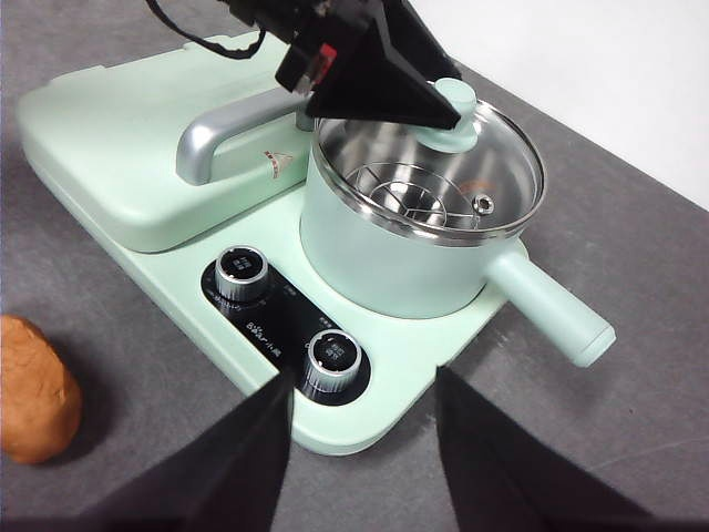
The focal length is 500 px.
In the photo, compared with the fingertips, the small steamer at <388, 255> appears higher.
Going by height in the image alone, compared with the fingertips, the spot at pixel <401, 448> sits lower.
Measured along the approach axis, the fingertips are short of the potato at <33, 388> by 12.9 centimeters.
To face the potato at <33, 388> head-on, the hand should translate 18.3 centimeters left and 9.2 centimeters down.
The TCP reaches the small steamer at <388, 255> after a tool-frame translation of 1.5 centimeters right, 3.3 centimeters down and 18.1 centimeters forward.
